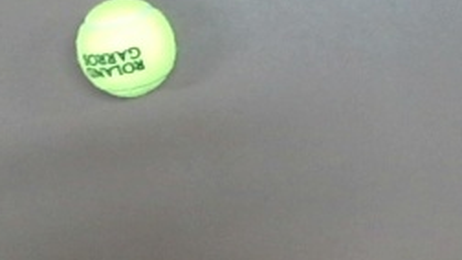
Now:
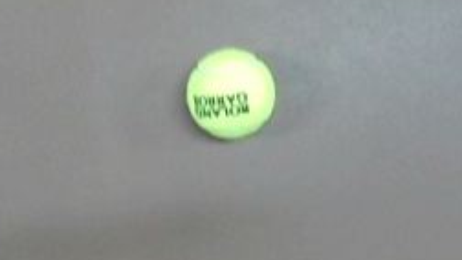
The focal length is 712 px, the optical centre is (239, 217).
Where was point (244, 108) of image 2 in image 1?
[139, 65]
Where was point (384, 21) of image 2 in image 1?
out of view
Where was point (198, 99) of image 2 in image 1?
[88, 58]
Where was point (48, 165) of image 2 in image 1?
out of view
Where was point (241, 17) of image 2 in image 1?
out of view
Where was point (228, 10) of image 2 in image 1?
out of view
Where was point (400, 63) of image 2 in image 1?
out of view
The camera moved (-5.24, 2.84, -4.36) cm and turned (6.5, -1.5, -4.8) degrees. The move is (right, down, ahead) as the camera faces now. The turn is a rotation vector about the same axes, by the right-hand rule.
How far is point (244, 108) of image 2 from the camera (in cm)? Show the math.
Same point in image 1: (139, 65)
Lens distortion: small
Without the rotation = (139, 65) rotated by (-6.5, 1.5, 4.8) degrees = (169, 141)
Disparity in x = 169 - 244 = -75 px
Pixels from centre = 169 - 239 = -70 px
Depth = (focal length * move right - pixels from centre * move ahead) / disparity = (712 * (-5.24) - (-70) * (-4.36)) / (-75) = (-3730.88 - 305.2) / (-75) = -4036.08 / (-75) = 53.8 cm
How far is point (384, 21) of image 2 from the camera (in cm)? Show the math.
Same point in image 1: out of view, so can't triangulate
Depth by eye: about 57.3 cm
